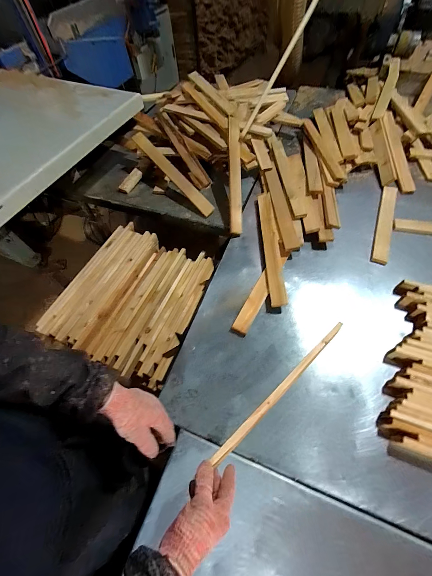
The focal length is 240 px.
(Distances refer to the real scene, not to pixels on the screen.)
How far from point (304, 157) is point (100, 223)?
1493mm

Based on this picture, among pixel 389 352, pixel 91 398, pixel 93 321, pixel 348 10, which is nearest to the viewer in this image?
pixel 91 398

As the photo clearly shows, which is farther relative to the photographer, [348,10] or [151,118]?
[348,10]

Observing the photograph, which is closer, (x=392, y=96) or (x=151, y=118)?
(x=151, y=118)

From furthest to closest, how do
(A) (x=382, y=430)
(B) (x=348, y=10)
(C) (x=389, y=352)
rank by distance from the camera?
1. (B) (x=348, y=10)
2. (C) (x=389, y=352)
3. (A) (x=382, y=430)

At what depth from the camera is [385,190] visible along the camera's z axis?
0.977 m

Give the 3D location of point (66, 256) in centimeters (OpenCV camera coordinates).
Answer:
(-108.2, -22.8, 176.3)

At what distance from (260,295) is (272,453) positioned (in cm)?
40.0

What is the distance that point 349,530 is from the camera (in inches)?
19.37

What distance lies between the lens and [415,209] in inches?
36.25

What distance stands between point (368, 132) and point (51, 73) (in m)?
1.605

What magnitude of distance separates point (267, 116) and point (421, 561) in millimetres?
1512

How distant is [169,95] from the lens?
114.9cm

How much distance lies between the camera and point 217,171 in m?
1.146

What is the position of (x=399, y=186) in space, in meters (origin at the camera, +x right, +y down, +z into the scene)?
(0.741, -0.410, 0.983)

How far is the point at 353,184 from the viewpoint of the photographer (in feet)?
3.352

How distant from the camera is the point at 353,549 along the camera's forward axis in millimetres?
478

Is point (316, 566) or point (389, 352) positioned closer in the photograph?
point (316, 566)

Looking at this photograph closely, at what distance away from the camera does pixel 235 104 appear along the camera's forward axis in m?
1.158

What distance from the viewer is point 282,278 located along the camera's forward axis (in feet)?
2.566

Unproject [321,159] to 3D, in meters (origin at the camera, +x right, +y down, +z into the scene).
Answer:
(0.461, -0.561, 1.069)

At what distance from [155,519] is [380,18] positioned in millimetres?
2274

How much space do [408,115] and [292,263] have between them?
109.1 centimetres
